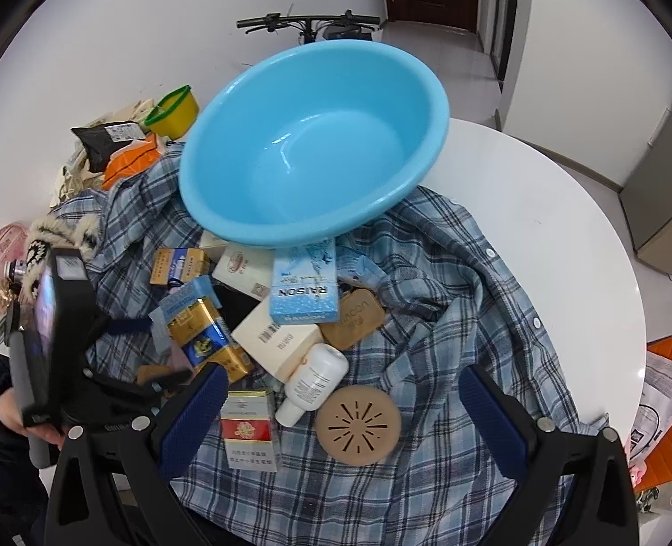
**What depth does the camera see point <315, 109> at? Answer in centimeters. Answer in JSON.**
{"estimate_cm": 36.6}

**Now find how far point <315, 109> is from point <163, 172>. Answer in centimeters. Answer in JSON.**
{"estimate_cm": 24.1}

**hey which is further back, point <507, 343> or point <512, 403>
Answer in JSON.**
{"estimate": "point <507, 343>"}

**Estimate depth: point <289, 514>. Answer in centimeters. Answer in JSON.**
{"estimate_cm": 20.2}

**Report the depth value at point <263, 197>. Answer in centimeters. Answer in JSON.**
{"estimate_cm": 35.1}

